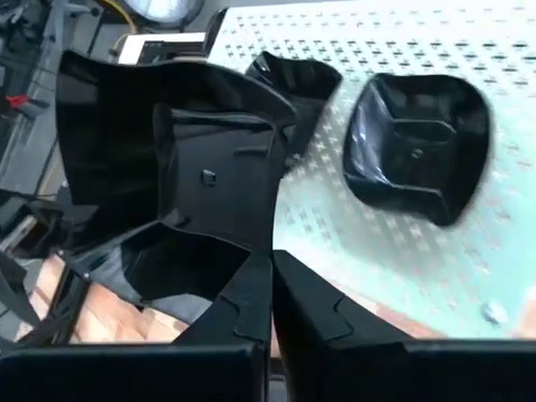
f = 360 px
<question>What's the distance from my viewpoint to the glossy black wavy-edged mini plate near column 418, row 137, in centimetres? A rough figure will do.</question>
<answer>24</answer>
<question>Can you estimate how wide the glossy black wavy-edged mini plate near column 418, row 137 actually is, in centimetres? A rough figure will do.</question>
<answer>8</answer>
